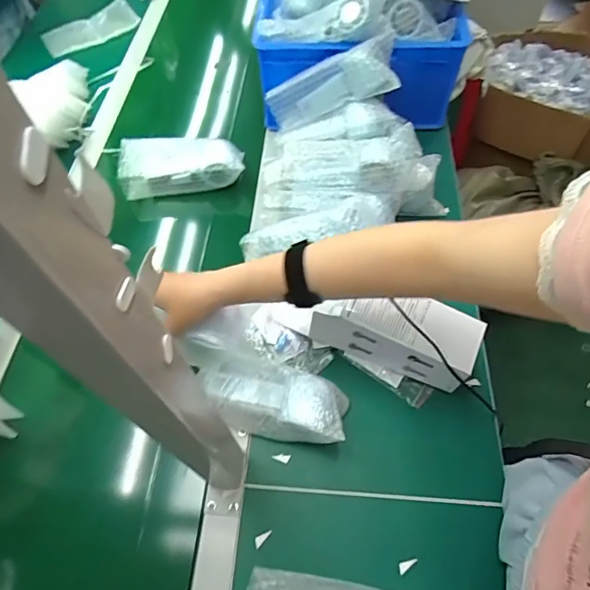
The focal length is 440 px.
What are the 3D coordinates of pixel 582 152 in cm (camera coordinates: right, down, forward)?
(91.1, -45.3, 140.6)

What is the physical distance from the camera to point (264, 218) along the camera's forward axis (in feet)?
2.329

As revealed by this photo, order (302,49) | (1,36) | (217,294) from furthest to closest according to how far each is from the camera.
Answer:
(1,36), (302,49), (217,294)

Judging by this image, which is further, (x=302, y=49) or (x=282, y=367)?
(x=302, y=49)

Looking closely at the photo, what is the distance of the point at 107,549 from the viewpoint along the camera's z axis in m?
0.885

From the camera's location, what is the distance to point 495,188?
1.286m

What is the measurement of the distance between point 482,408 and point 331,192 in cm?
35.7

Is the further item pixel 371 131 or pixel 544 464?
pixel 371 131

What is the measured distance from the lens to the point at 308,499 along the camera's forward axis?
0.505m

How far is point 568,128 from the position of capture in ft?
4.472

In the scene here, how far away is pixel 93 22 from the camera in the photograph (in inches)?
40.56

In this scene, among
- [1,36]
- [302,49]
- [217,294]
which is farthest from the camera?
[1,36]

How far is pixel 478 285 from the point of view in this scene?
1.088 ft

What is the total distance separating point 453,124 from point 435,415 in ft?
3.625

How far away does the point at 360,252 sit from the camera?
1.226 feet

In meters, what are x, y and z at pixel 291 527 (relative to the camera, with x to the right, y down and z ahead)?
(-0.003, 0.258, 0.492)

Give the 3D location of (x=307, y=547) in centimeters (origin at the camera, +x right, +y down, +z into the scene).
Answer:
(1.3, 27.4, 48.1)

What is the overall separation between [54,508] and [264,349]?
0.589 m

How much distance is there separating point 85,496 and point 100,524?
6.5cm

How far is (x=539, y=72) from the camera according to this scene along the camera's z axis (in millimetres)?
1472

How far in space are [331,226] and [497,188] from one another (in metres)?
0.926

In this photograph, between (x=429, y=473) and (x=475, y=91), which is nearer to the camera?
(x=429, y=473)

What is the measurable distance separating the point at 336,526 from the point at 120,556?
2.050 feet
